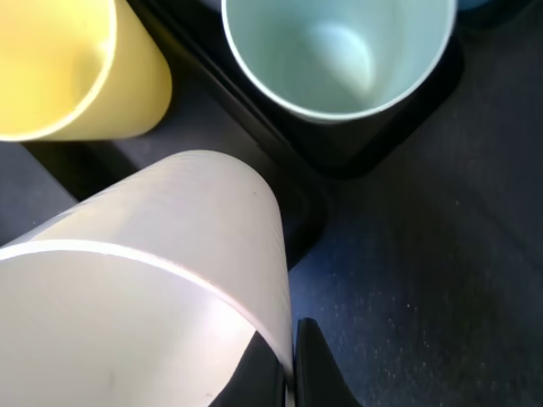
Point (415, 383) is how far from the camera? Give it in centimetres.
20.7 cm.
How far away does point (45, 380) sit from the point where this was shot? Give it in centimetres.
8.9 cm.
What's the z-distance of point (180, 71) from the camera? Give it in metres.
0.202 m.
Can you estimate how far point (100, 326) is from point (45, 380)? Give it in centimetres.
1.8 cm.
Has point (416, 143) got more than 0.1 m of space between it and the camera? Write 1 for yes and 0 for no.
1
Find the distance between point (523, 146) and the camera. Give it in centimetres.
19.3 cm.
